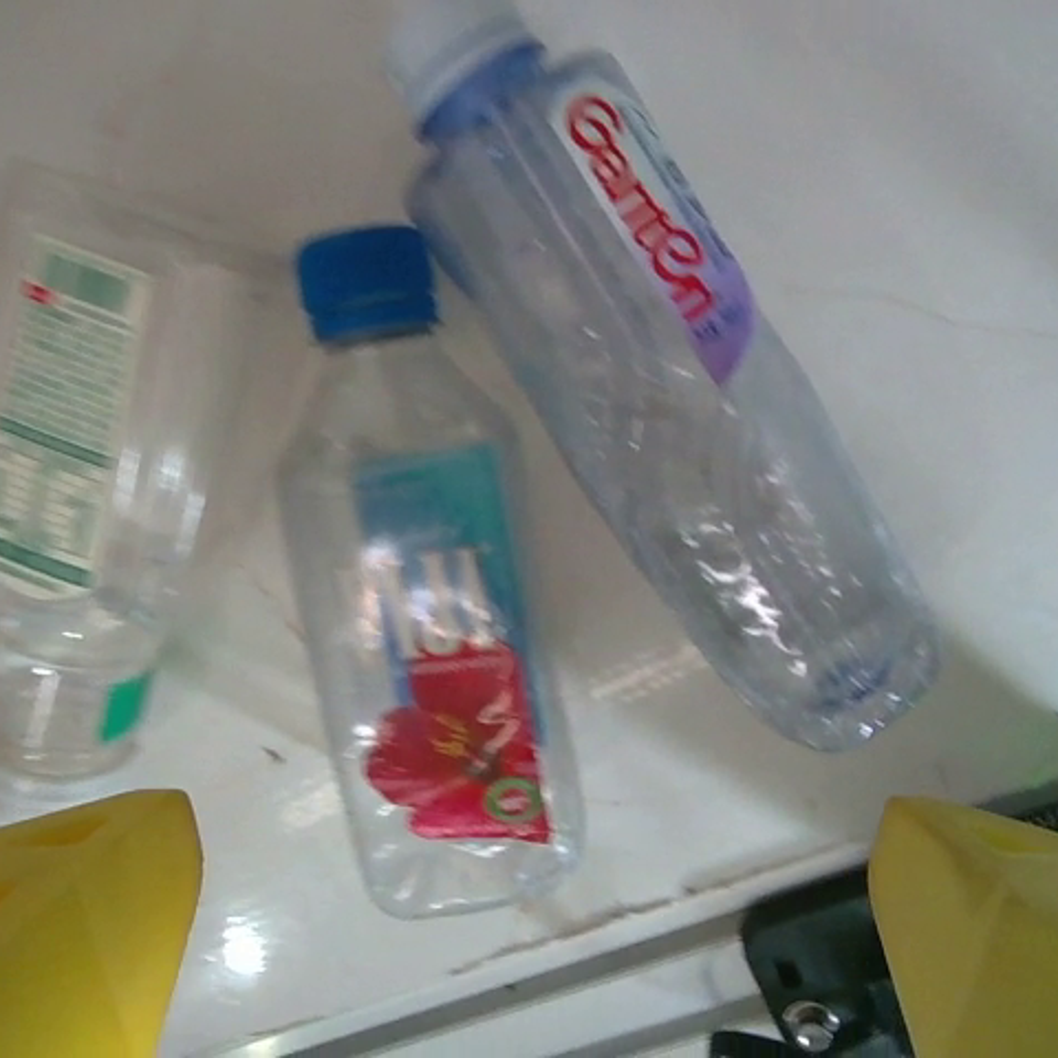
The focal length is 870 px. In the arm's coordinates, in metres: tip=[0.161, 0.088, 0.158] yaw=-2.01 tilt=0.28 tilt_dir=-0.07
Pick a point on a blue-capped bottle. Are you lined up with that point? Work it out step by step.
Blue-capped bottle: pixel (433, 662)
Spot straight below the gripper: (593, 546)
Error right in the image ≈ -0.033 m
Error up in the image ≈ -0.016 m
Image right, in the arm's axes = (cos(yaw), sin(yaw)) = (cos(-2.01), sin(-2.01)) = (-0.425, -0.905)
Image up, in the arm's axes = (-sin(yaw), cos(yaw)) = (0.905, -0.425)
Move = error right × image right + error up × image up = -0.033 × (-0.425, -0.905) + (-0.016) × (0.905, -0.425) = (0.000, 0.037) m
Goal = tip + move = (0.161, 0.088) + (0.000, 0.037) = (0.161, 0.125) m
Length of the move = √(0.000² + 0.037²) = 0.037 m
Lined up (within 0.02 m)? 0.037 ≥ 0.02, so no
